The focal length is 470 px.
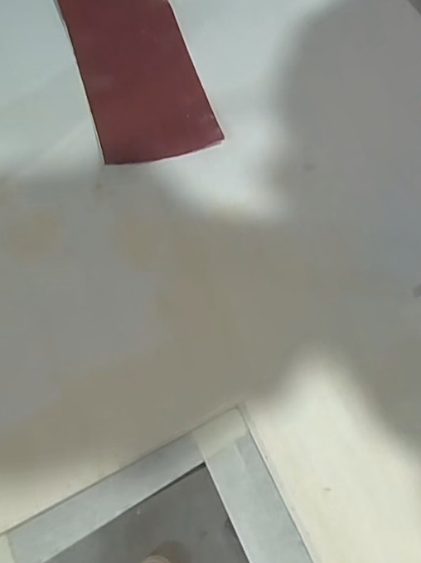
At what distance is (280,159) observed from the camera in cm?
38.6

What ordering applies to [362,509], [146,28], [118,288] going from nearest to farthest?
[362,509]
[118,288]
[146,28]

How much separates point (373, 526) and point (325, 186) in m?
0.243

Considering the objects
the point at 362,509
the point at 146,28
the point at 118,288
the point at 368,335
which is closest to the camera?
the point at 362,509

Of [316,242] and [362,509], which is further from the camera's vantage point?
[316,242]

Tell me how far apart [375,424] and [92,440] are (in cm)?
18.7

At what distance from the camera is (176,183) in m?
0.380

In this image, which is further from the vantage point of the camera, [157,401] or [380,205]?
[380,205]

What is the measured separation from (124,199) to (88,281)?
0.233 feet

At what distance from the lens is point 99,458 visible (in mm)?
316

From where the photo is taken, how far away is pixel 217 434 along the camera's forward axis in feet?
1.021

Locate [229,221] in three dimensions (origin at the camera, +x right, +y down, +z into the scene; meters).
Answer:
(0.015, -0.048, 0.367)

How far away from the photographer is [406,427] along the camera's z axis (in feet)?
1.011

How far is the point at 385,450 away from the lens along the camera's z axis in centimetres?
30.3

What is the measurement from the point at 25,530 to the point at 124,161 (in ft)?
0.857

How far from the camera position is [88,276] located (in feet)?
1.209

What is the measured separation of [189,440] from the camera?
313 mm

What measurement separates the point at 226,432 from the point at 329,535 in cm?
8.8

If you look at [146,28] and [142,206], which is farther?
[146,28]

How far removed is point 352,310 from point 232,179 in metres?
0.141

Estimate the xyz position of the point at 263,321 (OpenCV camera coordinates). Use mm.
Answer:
(39, 29, 339)

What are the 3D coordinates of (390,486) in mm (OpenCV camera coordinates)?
(115, 130, 297)

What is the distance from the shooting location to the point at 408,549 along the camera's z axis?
0.285 meters
